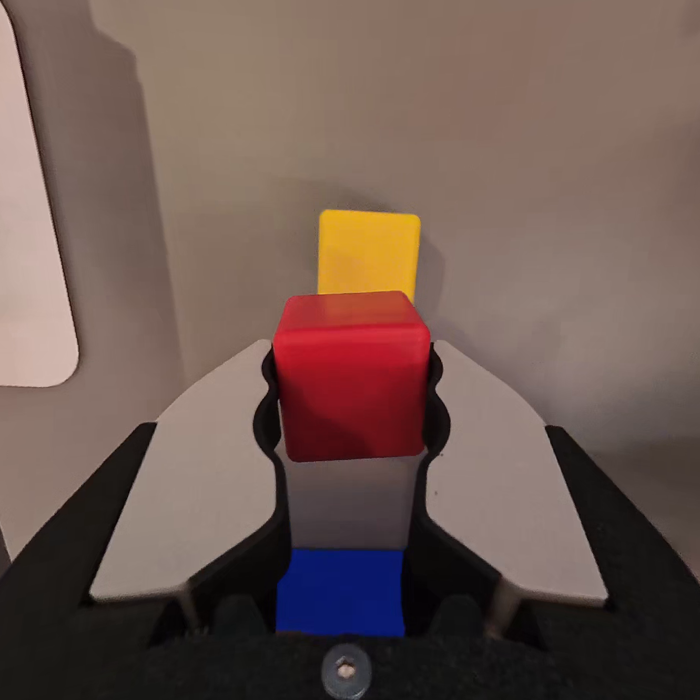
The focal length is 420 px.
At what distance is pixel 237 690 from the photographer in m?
0.045

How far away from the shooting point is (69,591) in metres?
0.059

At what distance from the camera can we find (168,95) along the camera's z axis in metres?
0.242

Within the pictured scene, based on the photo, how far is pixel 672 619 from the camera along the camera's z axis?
0.055 meters

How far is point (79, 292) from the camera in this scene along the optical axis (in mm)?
274

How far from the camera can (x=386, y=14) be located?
228 millimetres

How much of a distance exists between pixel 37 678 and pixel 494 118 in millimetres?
277

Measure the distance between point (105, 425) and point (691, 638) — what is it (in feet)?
1.086

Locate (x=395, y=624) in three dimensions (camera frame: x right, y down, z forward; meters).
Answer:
(0.028, 0.169, 0.248)

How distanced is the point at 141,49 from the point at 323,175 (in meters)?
0.113

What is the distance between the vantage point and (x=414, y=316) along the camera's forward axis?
0.117 meters

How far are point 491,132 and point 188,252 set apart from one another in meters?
0.188

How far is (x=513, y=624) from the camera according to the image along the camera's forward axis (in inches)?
2.37

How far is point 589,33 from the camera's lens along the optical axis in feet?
0.746

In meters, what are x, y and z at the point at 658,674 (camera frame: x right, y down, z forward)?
(0.038, 0.040, 0.049)

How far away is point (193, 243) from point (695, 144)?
29.0 centimetres

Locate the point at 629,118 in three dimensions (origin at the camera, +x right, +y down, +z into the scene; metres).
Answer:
(0.151, -0.124, 0.237)
